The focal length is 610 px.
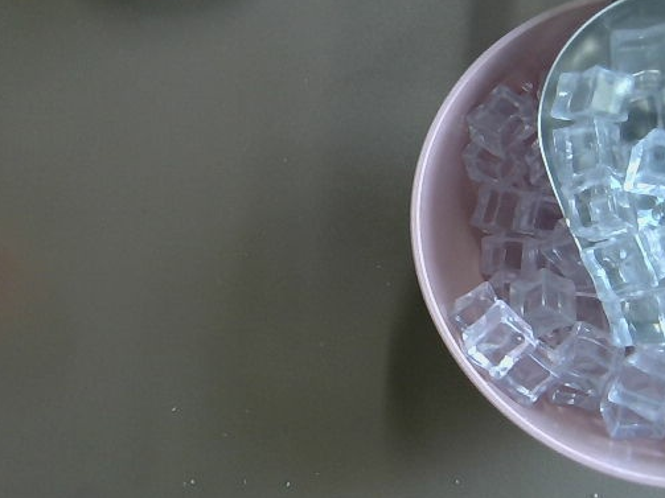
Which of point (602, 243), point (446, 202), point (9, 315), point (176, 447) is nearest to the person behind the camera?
point (602, 243)

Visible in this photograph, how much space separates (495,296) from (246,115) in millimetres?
183

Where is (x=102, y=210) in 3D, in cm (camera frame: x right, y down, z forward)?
(-13.6, -2.3, 36.1)

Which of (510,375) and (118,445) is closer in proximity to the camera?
(510,375)

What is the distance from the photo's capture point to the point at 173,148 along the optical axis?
1.200 feet

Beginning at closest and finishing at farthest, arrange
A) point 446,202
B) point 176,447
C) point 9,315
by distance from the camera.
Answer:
1. point 446,202
2. point 176,447
3. point 9,315

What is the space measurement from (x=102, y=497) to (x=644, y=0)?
1.142 feet

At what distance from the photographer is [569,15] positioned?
259mm

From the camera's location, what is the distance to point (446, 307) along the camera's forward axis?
26.6cm

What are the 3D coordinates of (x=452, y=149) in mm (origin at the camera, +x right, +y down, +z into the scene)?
(56, -46, 283)

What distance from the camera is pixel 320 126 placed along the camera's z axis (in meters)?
0.36

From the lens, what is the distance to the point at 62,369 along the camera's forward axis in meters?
0.34

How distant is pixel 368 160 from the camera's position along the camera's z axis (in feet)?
1.16

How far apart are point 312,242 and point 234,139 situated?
0.259ft

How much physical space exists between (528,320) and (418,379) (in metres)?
0.08

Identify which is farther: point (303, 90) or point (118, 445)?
point (303, 90)

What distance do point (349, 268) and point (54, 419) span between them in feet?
0.60

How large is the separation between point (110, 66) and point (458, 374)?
27.8 centimetres

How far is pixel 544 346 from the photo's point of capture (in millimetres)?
269

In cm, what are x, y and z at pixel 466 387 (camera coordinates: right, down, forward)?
(7.1, 7.4, 32.4)

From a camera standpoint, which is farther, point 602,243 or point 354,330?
point 354,330

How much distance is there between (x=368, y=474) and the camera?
12.54 inches

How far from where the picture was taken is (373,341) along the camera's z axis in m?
0.33
